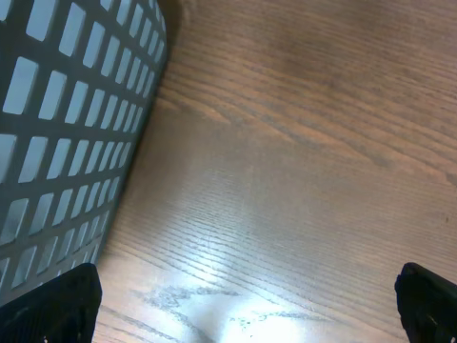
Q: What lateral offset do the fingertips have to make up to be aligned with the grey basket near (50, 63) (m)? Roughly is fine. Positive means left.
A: +0.10
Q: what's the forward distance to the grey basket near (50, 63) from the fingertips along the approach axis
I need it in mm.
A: 96
